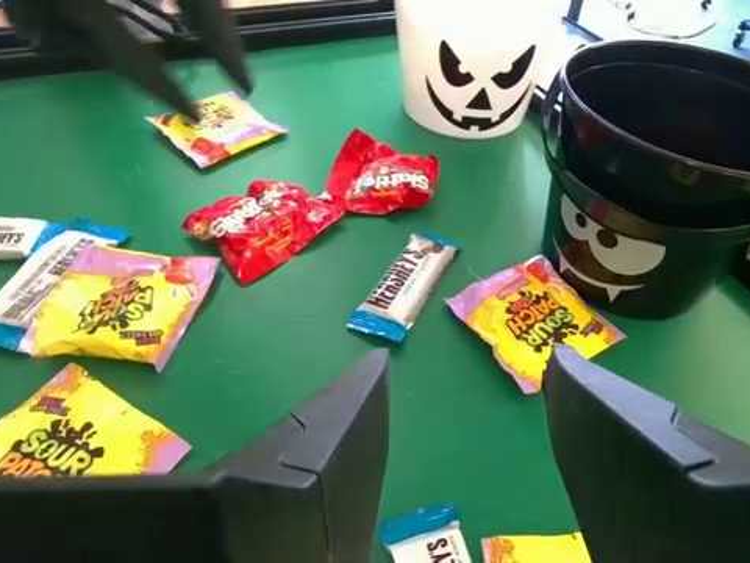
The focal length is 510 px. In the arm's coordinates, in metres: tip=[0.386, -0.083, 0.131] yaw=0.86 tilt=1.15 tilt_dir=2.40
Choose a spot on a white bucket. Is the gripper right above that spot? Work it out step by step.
White bucket: pixel (469, 39)
Where the gripper would land: below the image
Error right in the image ≈ 0.025 m
Error up in the image ≈ 0.321 m
Image right, in the arm's axes = (cos(yaw), sin(yaw)) = (cos(0.86), sin(0.86)) = (0.652, 0.758)
Image up, in the arm's axes = (-sin(yaw), cos(yaw)) = (-0.758, 0.652)
Move = error right × image right + error up × image up = 0.025 × (0.652, 0.758) + 0.321 × (-0.758, 0.652) = (-0.227, 0.228) m
New position = tip + move = (0.386, -0.083) + (-0.227, 0.228) = (0.159, 0.145) m
Length of the move = √((-0.227)² + 0.228²) = 0.322 m
Lined up (within 0.02 m)? 0.322 ≥ 0.02, so no
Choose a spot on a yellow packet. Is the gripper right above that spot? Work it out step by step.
Yellow packet: pixel (521, 307)
Where the gripper would land: below the image
Error right in the image ≈ 0.054 m
Error up in the image ≈ 0.135 m
Image right, in the arm's axes = (cos(yaw), sin(yaw)) = (cos(0.86), sin(0.86)) = (0.652, 0.758)
Image up, in the arm's axes = (-sin(yaw), cos(yaw)) = (-0.758, 0.652)
Move = error right × image right + error up × image up = 0.054 × (0.652, 0.758) + 0.135 × (-0.758, 0.652) = (-0.067, 0.129) m
New position = tip + move = (0.386, -0.083) + (-0.067, 0.129) = (0.319, 0.046) m
Length of the move = √((-0.067)² + 0.129²) = 0.145 m
Lined up (within 0.02 m)? 0.145 ≥ 0.02, so no
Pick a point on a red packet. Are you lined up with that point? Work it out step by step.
Red packet: pixel (382, 180)
Where the gripper would land: below the image
Error right in the image ≈ -0.033 m
Error up in the image ≈ 0.244 m
Image right, in the arm's axes = (cos(yaw), sin(yaw)) = (cos(0.86), sin(0.86)) = (0.652, 0.758)
Image up, in the arm's axes = (-sin(yaw), cos(yaw)) = (-0.758, 0.652)
Move = error right × image right + error up × image up = -0.033 × (0.652, 0.758) + 0.244 × (-0.758, 0.652) = (-0.206, 0.134) m
New position = tip + move = (0.386, -0.083) + (-0.206, 0.134) = (0.180, 0.051) m
Length of the move = √((-0.206)² + 0.134²) = 0.246 m
Lined up (within 0.02 m)? 0.246 ≥ 0.02, so no
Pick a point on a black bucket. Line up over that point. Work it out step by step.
Black bucket: pixel (708, 138)
Where the gripper would land: below the image
Error right in the image ≈ 0.178 m
Error up in the image ≈ 0.235 m
Image right, in the arm's axes = (cos(yaw), sin(yaw)) = (cos(0.86), sin(0.86)) = (0.652, 0.758)
Image up, in the arm's axes = (-sin(yaw), cos(yaw)) = (-0.758, 0.652)
Move = error right × image right + error up × image up = 0.178 × (0.652, 0.758) + 0.235 × (-0.758, 0.652) = (-0.062, 0.288) m
New position = tip + move = (0.386, -0.083) + (-0.062, 0.288) = (0.324, 0.205) m
Length of the move = √((-0.062)² + 0.288²) = 0.295 m
Lined up before the move (within 0.02 m)? 0.295 ≥ 0.02, so no
